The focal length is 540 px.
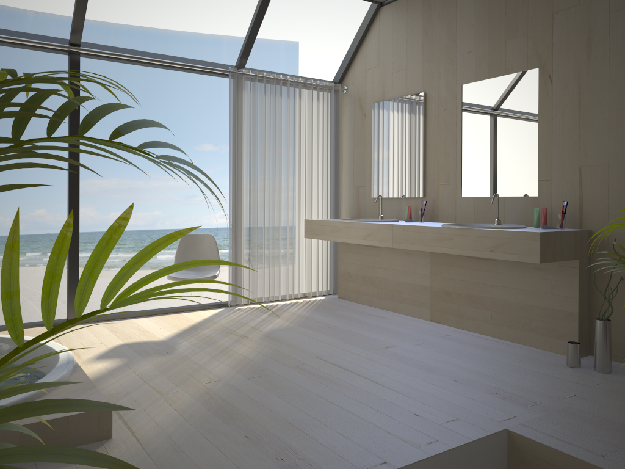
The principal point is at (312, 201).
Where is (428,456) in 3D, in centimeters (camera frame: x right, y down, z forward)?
(43, 94, 200)

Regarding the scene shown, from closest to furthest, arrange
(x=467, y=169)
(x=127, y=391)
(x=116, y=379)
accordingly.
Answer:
(x=127, y=391) < (x=116, y=379) < (x=467, y=169)

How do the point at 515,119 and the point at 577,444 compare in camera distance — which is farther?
the point at 515,119

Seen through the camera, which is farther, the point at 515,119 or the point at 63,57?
the point at 63,57

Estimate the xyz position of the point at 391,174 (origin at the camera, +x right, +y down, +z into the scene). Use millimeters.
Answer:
(701, -240, 4791)

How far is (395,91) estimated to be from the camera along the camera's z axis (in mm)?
4788

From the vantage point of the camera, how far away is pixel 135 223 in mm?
14205

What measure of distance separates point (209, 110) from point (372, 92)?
34.5ft

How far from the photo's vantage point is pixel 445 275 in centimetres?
413

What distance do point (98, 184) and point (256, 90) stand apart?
10.3 meters

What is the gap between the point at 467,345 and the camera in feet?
11.6

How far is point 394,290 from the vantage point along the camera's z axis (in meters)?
4.59

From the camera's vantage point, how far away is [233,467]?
1910 millimetres

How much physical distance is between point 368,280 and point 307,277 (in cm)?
64

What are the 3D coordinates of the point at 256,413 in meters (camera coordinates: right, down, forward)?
(-0.25, 0.94, 2.39)

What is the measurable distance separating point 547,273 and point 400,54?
230cm

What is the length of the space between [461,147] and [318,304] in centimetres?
190

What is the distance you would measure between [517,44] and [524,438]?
2654 mm

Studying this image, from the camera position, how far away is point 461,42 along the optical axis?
417 cm

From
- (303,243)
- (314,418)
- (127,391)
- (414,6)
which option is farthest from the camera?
(303,243)

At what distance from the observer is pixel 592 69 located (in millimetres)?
3323

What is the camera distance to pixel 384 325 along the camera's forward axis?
410 cm

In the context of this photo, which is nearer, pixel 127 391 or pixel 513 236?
pixel 127 391
